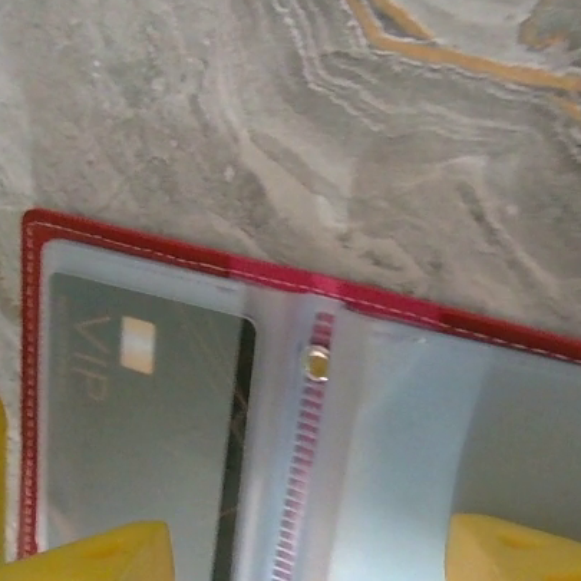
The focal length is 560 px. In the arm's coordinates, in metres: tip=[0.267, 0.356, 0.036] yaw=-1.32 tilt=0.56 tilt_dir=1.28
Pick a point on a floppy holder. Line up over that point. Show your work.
Floppy holder: at (560, 446)
Spot straight below the gripper: (355, 497)
Offset right in the image ≈ 0.036 m
Offset up in the image ≈ 0.017 m
Image right, in the arm's axes = (cos(yaw), sin(yaw)) = (cos(-1.32), sin(-1.32)) = (0.248, -0.969)
Image up, in the arm's axes = (-sin(yaw), cos(yaw)) = (0.969, 0.248)
Move = offset right × image right + offset up × image up = 0.036 × (0.248, -0.969) + 0.017 × (0.969, 0.248) = (0.025, -0.031) m
New position = tip + move = (0.267, 0.356) + (0.025, -0.031) = (0.292, 0.325) m
Distance to move = √(0.025² + (-0.031)²) = 0.040 m
Already lined up (within 0.02 m)? 0.040 ≥ 0.02, so no
